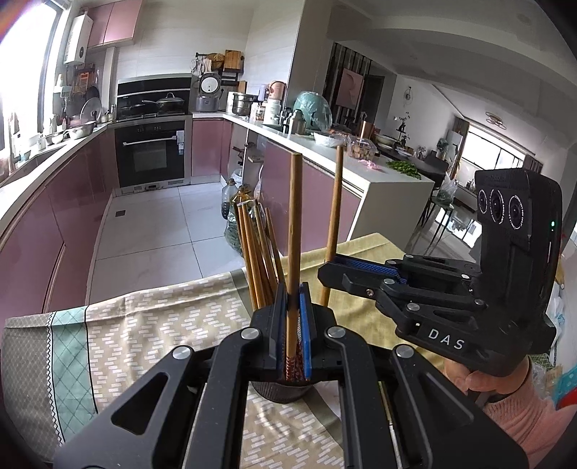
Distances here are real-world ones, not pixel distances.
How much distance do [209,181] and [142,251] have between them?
1249 mm

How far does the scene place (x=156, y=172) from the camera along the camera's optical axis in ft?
6.46

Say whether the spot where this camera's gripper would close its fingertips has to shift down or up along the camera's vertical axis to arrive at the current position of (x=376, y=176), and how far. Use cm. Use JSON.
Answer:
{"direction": "up", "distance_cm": 25.3}

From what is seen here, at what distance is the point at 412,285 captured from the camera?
0.14 m

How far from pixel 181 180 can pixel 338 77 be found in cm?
286.7

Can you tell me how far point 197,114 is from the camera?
6.079 ft

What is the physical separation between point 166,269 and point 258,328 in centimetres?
143.0

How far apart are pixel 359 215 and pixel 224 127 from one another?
6.085 ft

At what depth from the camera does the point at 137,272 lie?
46.33 inches

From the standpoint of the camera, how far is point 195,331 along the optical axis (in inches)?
10.87

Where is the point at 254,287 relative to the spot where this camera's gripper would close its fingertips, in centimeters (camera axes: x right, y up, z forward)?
(-3.4, -1.5, 6.8)

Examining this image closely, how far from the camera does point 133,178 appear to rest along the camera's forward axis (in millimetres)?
1847

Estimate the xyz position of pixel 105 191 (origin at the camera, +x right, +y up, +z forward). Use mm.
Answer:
(-1827, 408, 1593)

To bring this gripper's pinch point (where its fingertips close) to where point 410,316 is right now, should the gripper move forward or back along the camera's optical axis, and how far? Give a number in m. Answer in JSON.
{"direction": "back", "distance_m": 0.039}

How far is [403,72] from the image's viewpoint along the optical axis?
10.531 feet

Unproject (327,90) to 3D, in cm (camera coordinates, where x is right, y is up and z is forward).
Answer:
(58.9, 228.2, 300.5)

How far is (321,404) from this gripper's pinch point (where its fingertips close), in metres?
0.21

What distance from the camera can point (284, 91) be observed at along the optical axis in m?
1.53

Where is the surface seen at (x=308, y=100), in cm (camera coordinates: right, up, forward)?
(13.4, 101.0, 147.0)

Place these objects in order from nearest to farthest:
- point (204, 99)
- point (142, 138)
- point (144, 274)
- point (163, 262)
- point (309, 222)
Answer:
1. point (309, 222)
2. point (144, 274)
3. point (163, 262)
4. point (142, 138)
5. point (204, 99)

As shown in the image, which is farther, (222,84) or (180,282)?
(222,84)

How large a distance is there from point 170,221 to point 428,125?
235.27 inches

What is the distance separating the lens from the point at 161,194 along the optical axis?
1.99m

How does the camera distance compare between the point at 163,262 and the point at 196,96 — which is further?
the point at 196,96

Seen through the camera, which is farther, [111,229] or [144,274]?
[111,229]

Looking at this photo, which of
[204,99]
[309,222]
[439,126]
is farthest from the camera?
[439,126]

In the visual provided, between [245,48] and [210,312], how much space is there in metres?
3.03
